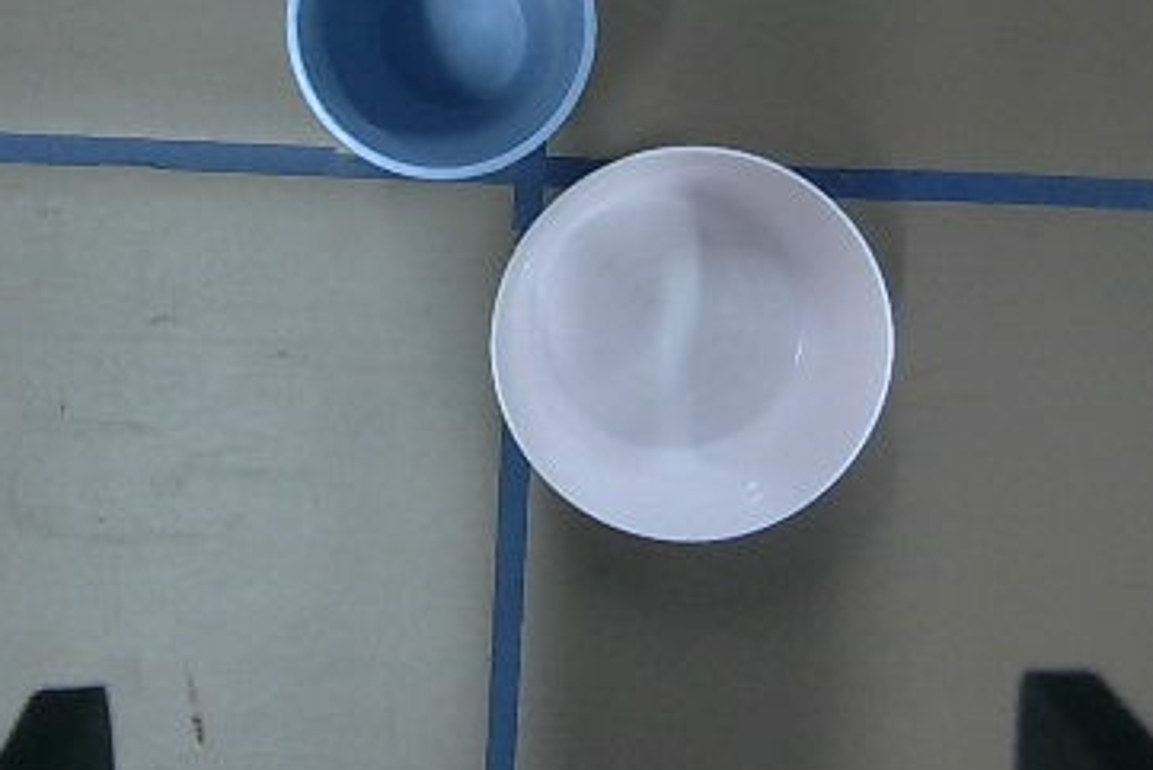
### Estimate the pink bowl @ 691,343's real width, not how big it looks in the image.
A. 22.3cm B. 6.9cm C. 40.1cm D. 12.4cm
D

